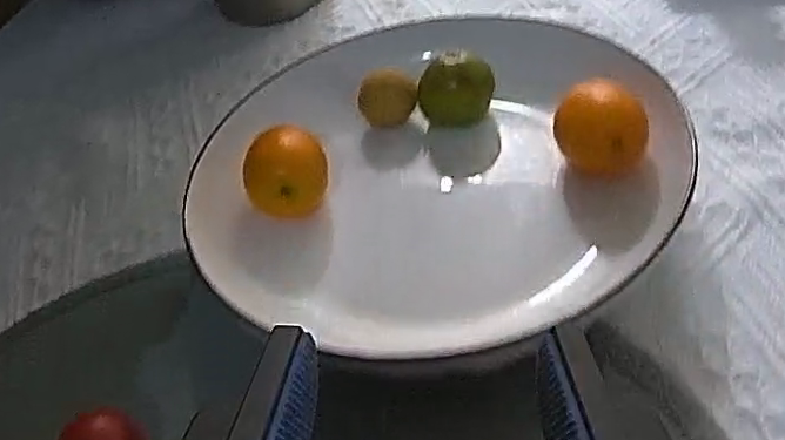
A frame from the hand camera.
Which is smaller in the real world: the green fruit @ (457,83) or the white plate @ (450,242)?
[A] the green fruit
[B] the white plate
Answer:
[A]
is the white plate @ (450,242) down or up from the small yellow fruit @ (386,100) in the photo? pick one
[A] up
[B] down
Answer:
[B]
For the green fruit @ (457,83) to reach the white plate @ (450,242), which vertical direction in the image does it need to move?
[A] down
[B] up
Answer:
[A]
